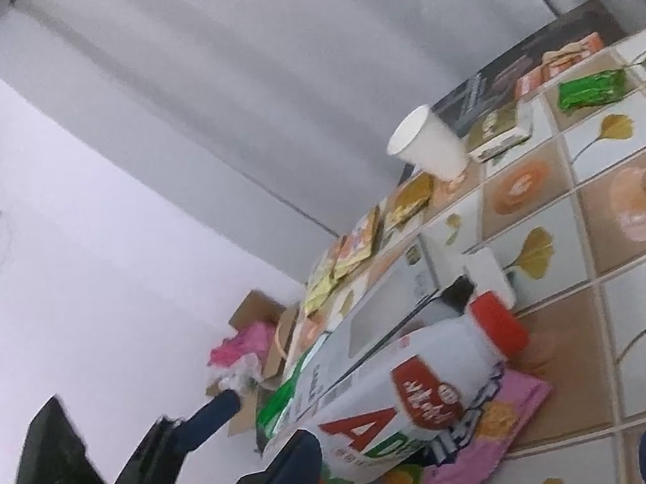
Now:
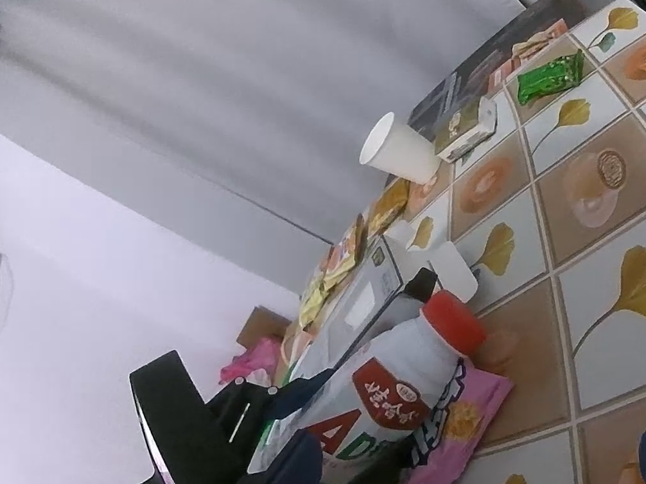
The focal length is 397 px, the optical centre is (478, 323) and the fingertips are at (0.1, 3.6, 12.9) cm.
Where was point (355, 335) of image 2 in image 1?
[386, 330]
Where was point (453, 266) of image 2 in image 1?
[490, 267]
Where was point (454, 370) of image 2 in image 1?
[492, 371]
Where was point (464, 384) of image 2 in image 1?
[501, 385]
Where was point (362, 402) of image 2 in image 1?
[400, 400]
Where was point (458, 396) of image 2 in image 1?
[494, 396]
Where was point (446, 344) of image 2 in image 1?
[492, 346]
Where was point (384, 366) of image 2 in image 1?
[428, 366]
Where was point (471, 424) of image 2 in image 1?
[505, 425]
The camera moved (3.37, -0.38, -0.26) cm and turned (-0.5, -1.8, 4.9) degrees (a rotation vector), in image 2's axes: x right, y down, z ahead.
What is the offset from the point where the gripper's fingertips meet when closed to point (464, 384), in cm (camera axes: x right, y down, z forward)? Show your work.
Same point in image 1: (501, 385)
Lens distortion: small
Without the rotation = (501, 385) rotated by (0.5, 1.8, -4.9) degrees = (519, 379)
Disparity in x = 519 - 464 = 55 px
Pixels from centre = 519 - 478 = 41 px
Depth = (focal length · move right - pixels from centre · move ahead) / disparity = (397 · 3.37 - 41 · (-0.26)) / 55 = (1337.89 - (-10.66)) / 55 = 1348.55 / 55 = 24.5 cm
Right of the camera = (x - centre x) · depth / focal length = (464 - 478) · 24.5 / 397 = -0.9 cm
Down from the camera = (y - centre y) · depth / focal length = (384 - 323) · 24.5 / 397 = 3.8 cm
From the fingertips = (right, down, depth) - fingertips = (-0.9, 3.8, 24.5) - (0.1, 3.6, 12.9) = (-1.0, 0.2, 11.6) cm
Between the fingers? no
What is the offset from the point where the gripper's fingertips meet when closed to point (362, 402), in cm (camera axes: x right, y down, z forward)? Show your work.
Same point in image 1: (400, 400)
Lens distortion: small
Without the rotation = (400, 400) rotated by (0.5, 1.8, -4.9) degrees = (420, 402)
Disparity in x = 420 - 362 = 58 px
Pixels from centre = 420 - 478 = -58 px
Depth = (focal length · move right - pixels from centre · move ahead) / disparity = (397 · 3.37 - (-58) · (-0.26)) / 58 = (1337.89 - 15.08) / 58 = 1322.81 / 58 = 22.8 cm
Right of the camera ≈ -7.0 cm
Down from the camera ≈ 4.7 cm
From the fingertips = (right, down, depth) - fingertips = (-7.0, 4.7, 22.8) - (0.1, 3.6, 12.9) = (-7.1, 1.1, 9.9) cm
Between the fingers? no
